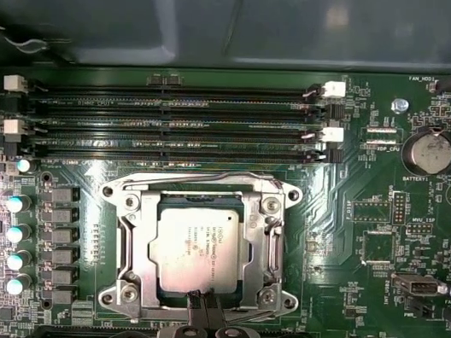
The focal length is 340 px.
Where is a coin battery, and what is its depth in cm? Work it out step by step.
Position in the image: (425, 152)
Opposite edges: (427, 125), (427, 175)
Apparent span = 175 - 125 = 50 px
Actual span ≈ 2.4 cm
Depth = focal length * actual span / apparent span = 340 * 2.4 / 50 = 16.3 cm
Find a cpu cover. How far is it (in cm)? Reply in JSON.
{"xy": [265, 238], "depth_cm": 16.6}
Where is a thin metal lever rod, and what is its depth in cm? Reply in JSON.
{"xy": [196, 179], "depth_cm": 16.9}
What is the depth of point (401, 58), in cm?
15.5
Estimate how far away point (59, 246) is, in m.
0.17
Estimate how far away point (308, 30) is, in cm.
12.8
